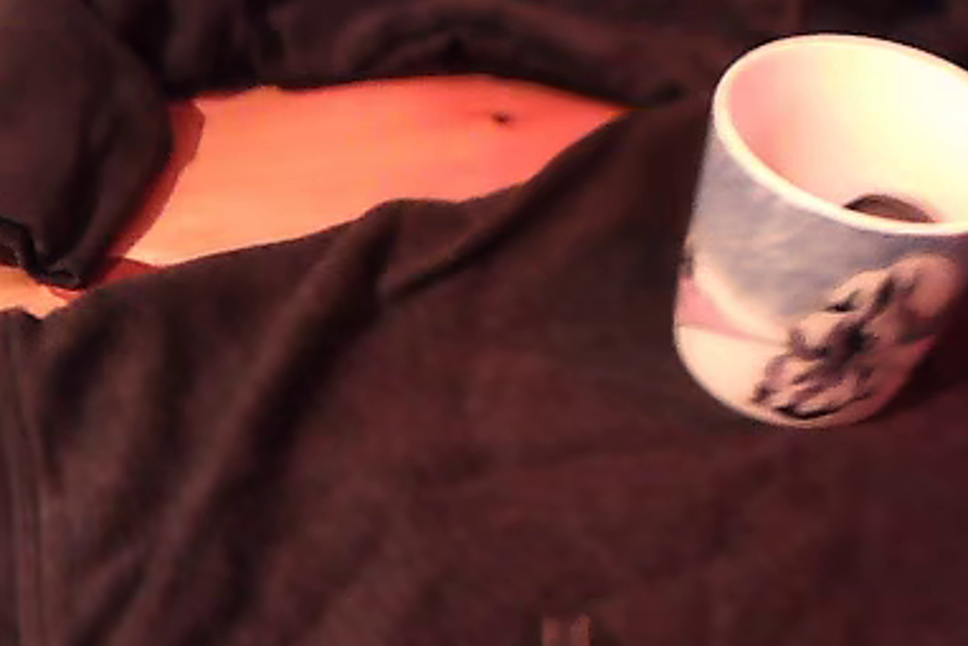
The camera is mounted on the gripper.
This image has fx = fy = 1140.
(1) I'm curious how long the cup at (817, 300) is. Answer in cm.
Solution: about 10.9cm
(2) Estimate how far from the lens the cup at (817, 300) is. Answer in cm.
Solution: about 28.9cm
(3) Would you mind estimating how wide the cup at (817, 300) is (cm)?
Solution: about 7.5cm
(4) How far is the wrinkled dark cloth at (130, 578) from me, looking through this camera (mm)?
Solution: about 268mm
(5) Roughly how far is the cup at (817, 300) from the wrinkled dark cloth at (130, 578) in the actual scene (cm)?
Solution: about 18.0cm
